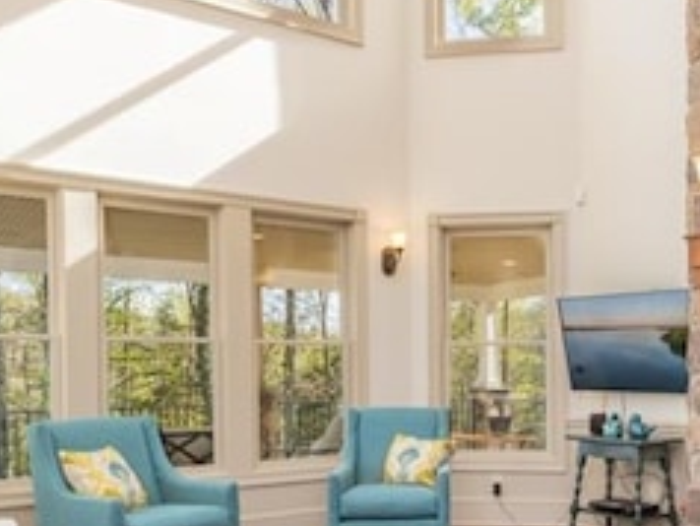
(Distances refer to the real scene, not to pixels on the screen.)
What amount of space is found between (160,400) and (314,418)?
3.45 ft

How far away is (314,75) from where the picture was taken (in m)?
6.11

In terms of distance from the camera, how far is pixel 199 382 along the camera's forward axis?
5.65m

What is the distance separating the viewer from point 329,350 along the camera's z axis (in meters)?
6.08

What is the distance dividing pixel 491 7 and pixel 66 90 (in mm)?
2935

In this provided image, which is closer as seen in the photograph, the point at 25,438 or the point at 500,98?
the point at 25,438

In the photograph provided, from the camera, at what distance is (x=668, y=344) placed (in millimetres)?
4960

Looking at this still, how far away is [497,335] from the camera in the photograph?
612 cm

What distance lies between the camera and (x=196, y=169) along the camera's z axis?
564cm

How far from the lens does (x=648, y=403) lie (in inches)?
206

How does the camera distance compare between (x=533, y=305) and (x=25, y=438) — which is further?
(x=533, y=305)

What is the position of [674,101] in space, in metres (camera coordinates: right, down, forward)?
(2.09, -1.02, 5.35)

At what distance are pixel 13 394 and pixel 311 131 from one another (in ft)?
8.17

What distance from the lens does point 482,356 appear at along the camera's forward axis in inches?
242

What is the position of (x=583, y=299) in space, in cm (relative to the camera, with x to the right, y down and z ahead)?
(156, 25, 547)

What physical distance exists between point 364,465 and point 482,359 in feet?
4.66

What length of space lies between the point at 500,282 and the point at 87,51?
117 inches

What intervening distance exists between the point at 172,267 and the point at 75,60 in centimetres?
127

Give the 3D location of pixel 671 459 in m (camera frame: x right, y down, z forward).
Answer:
(2.07, 1.25, 5.06)

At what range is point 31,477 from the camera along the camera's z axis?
15.9ft
